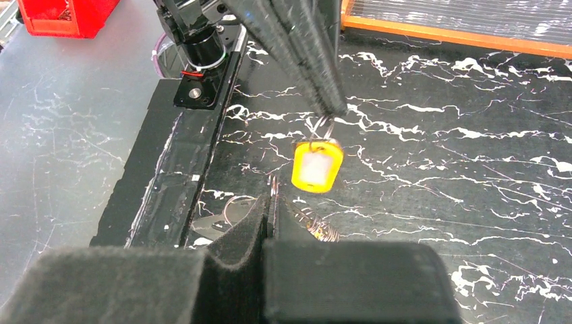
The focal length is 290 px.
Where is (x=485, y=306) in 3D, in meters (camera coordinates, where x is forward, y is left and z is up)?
(0.297, -0.205, -0.145)

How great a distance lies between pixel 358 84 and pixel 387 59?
0.07 metres

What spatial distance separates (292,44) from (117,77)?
1.698ft

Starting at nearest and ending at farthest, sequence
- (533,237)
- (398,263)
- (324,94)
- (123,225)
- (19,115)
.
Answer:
(398,263), (324,94), (533,237), (123,225), (19,115)

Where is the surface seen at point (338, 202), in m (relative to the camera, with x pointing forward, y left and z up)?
(0.365, -0.065, -0.046)

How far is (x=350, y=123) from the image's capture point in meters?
0.41

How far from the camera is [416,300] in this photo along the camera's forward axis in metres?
0.03

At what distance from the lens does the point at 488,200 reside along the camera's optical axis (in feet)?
1.13

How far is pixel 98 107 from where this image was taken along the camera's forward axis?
0.48 meters

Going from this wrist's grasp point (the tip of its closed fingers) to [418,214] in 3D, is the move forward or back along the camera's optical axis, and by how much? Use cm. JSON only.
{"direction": "forward", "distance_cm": 19.7}

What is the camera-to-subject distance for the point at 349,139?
0.40 m

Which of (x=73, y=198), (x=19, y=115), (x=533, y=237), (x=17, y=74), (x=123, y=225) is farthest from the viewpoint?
(x=17, y=74)

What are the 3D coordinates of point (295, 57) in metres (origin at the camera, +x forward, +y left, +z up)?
(0.105, -0.003, 0.039)

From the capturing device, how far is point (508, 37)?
0.45m

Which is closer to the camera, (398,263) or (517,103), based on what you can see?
(398,263)

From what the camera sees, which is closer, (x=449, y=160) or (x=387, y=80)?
(x=449, y=160)

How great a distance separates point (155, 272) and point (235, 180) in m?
0.37

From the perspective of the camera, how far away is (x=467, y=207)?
0.34 meters

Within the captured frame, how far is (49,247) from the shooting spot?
37.8 centimetres

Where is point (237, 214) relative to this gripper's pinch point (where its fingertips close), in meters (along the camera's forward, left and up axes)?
(0.222, 0.055, -0.045)

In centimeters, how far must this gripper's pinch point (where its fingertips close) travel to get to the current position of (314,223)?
21.6

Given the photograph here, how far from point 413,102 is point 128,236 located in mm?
428

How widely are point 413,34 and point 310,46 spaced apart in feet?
1.42

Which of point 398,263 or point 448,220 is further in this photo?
point 448,220

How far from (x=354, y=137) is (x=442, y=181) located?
0.404 ft

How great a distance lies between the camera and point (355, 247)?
34 millimetres

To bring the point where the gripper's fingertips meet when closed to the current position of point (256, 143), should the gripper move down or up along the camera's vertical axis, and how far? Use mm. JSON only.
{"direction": "up", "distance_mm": 48}
